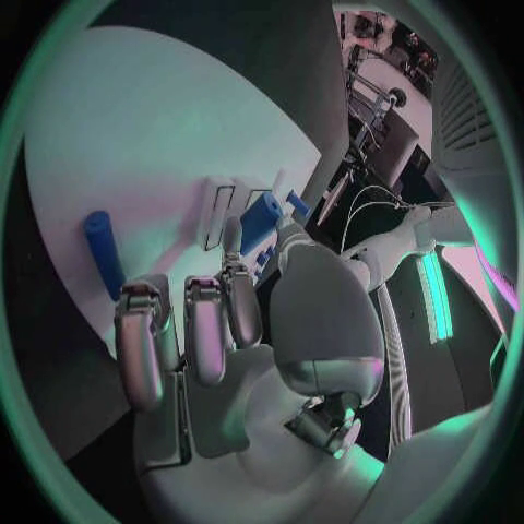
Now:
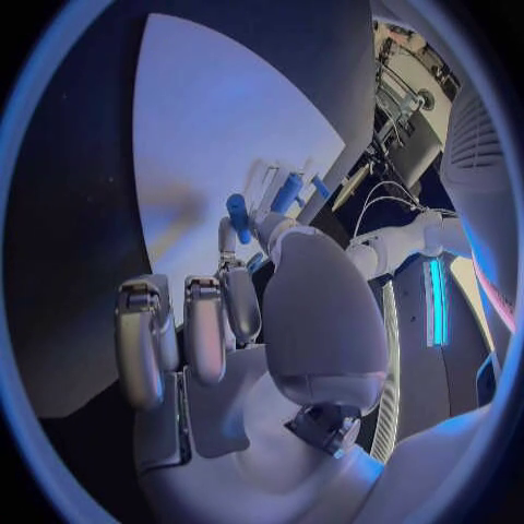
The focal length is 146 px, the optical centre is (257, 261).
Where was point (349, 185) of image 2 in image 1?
[331, 197]
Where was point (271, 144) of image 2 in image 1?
[220, 161]
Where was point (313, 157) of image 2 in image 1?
[285, 172]
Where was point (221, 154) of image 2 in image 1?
[147, 185]
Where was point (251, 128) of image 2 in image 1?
[184, 143]
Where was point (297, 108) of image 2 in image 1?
[250, 110]
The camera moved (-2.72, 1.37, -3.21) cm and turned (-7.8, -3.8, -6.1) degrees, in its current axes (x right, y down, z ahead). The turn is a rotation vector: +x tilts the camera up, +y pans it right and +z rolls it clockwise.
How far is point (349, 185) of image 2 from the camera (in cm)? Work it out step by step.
Same point in image 1: (331, 197)
Lens distortion: too large to triangulate
Estimated depth ≈ 136.9 cm
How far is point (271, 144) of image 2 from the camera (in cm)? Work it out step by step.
Same point in image 1: (220, 161)
Lens distortion: too large to triangulate
Estimated depth ≈ 12.2 cm
